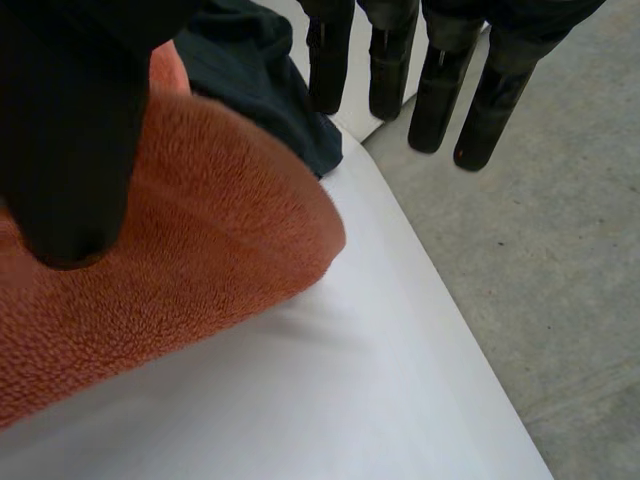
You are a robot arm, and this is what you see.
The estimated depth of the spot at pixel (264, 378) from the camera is 19.6cm.
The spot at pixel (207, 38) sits 40.5cm from the camera.
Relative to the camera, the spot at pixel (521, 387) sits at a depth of 48.4cm.
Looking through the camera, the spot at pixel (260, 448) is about 16.9cm away.
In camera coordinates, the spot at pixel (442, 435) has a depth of 29.2cm.
